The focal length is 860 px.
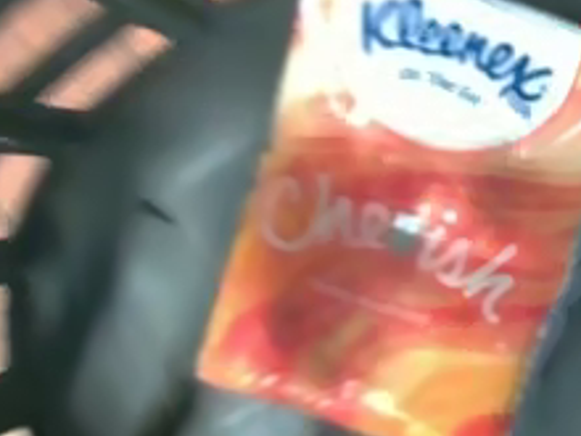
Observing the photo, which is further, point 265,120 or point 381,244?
point 265,120

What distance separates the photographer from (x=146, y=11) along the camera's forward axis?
0.134 metres

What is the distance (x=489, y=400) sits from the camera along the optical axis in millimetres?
132

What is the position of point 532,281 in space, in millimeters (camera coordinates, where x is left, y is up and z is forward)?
(-38, -10, 131)

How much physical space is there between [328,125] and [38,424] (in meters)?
0.080

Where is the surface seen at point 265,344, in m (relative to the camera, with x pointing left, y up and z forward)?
(0.004, -0.021, 0.140)

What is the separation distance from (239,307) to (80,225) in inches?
1.81

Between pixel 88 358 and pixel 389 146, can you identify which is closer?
pixel 389 146

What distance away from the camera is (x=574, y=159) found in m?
0.127

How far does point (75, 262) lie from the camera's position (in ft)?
0.567

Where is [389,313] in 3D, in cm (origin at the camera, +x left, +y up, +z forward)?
(-1.6, -1.5, 13.6)

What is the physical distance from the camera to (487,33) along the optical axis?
0.419ft

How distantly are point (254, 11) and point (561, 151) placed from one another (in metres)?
0.060

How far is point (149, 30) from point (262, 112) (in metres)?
0.032

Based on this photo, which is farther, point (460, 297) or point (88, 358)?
point (88, 358)

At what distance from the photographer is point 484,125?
12.9cm

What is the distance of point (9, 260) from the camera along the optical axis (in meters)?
0.162

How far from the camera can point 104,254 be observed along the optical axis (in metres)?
0.174

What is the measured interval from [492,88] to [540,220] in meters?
0.022

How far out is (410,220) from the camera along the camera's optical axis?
134 mm
